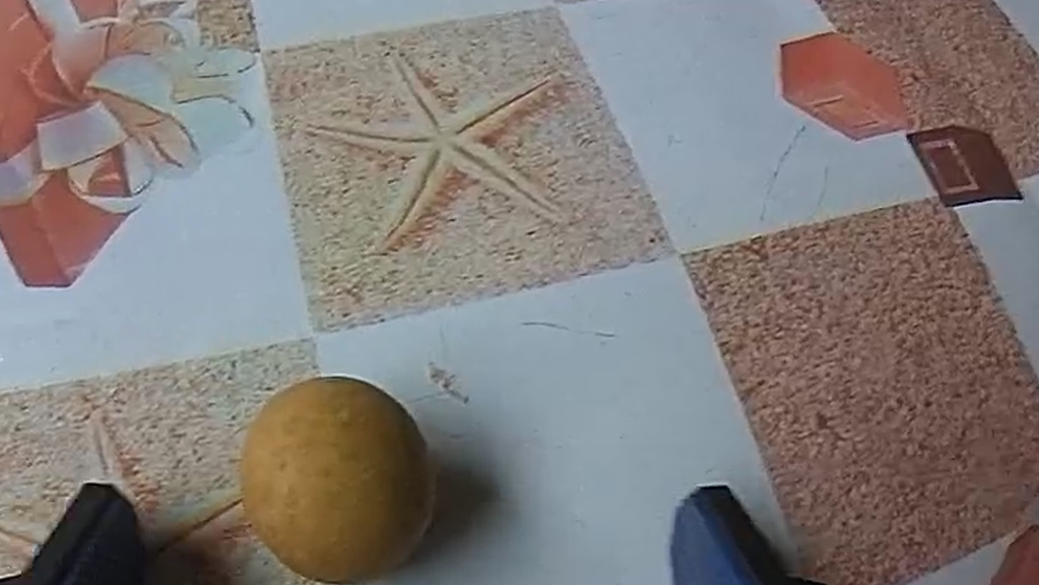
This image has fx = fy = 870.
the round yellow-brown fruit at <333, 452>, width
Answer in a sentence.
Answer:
The width across the round yellow-brown fruit at <333, 452> works out to 0.9 in.
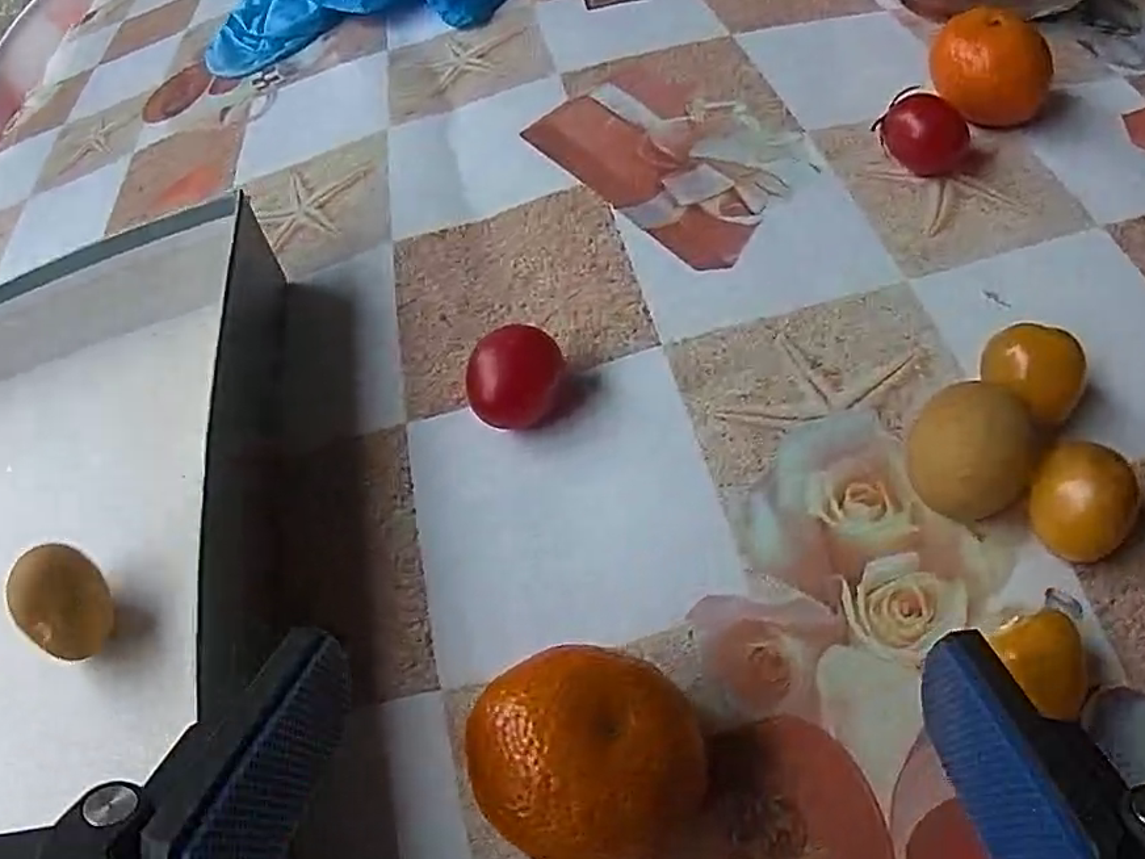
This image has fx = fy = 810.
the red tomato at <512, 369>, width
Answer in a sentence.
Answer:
The width across the red tomato at <512, 369> works out to 0.8 in.
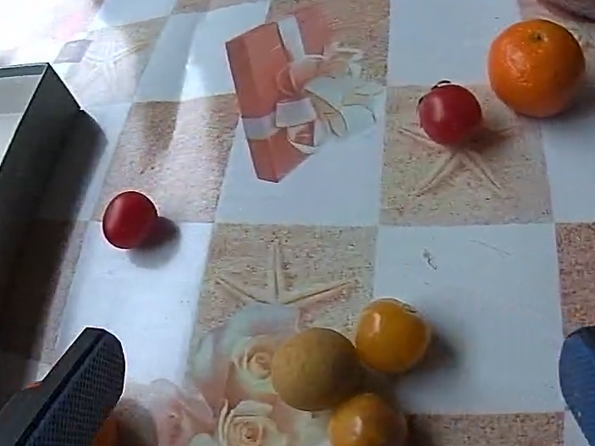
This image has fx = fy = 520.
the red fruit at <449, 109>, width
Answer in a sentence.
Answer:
The width across the red fruit at <449, 109> works out to 0.9 in.
